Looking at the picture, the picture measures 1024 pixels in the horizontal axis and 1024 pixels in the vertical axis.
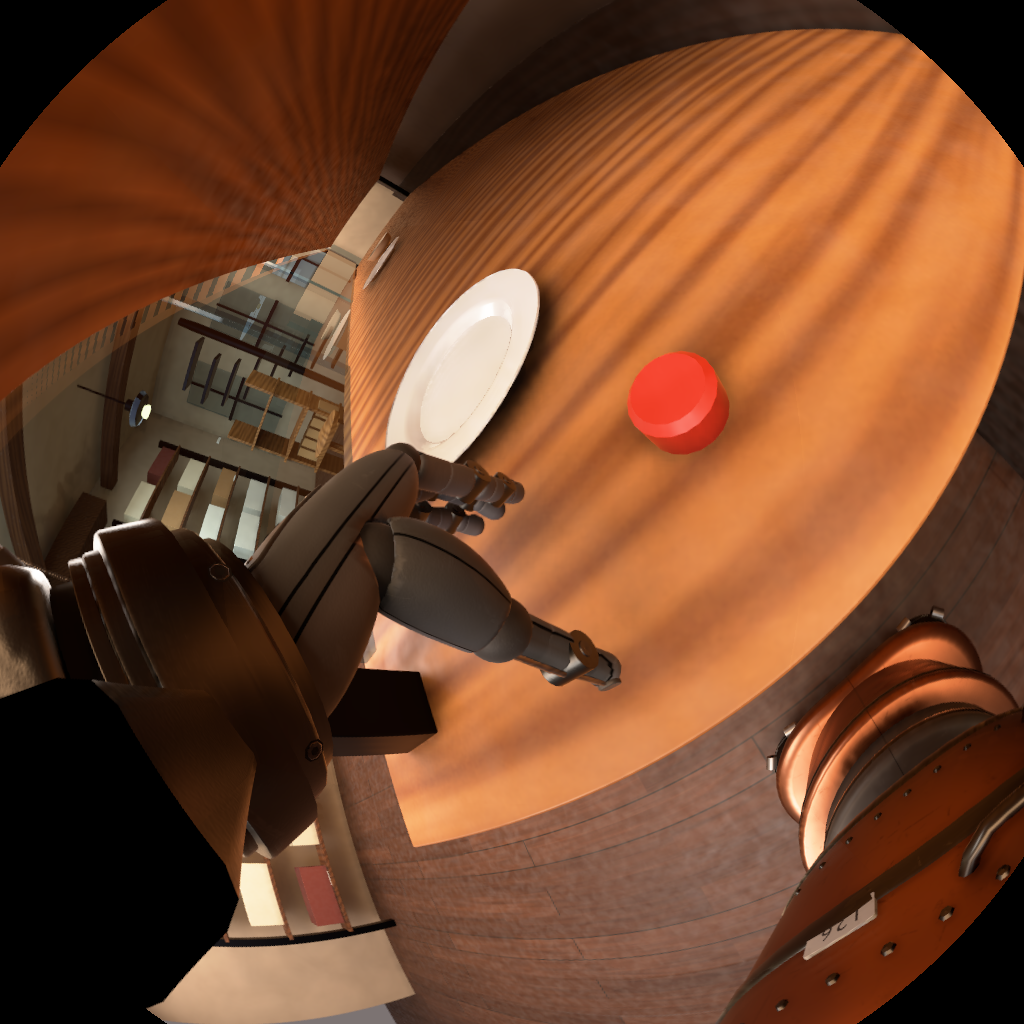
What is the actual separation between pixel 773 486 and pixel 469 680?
7.61 inches

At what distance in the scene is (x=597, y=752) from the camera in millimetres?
139

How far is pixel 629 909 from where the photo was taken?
68.6 centimetres

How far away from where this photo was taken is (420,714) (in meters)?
0.22

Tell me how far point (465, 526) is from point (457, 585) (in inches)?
4.18

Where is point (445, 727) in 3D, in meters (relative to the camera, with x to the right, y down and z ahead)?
(-0.044, 0.142, 0.215)

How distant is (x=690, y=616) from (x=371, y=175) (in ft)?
10.29

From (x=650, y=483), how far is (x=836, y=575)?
91 millimetres

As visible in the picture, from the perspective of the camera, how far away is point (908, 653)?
1.195 feet

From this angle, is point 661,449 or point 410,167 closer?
point 661,449

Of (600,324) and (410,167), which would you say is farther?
(410,167)

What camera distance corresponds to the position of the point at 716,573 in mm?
128

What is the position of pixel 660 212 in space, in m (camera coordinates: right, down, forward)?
(0.110, -0.221, 0.196)

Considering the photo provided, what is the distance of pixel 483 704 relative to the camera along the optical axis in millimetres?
197

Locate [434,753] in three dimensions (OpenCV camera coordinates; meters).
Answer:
(-0.053, 0.166, 0.215)

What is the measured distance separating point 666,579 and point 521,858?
5.424ft

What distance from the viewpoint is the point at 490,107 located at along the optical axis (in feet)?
2.60

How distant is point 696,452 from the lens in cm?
14.7

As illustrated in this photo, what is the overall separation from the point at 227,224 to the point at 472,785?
0.79 m

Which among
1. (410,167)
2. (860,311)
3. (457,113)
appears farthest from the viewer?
(410,167)

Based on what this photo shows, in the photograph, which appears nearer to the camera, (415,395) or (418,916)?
(415,395)

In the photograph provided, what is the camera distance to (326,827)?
196.7cm

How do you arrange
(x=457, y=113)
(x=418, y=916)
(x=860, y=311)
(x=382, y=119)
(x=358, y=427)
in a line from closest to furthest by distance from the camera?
(x=860, y=311) < (x=358, y=427) < (x=382, y=119) < (x=457, y=113) < (x=418, y=916)
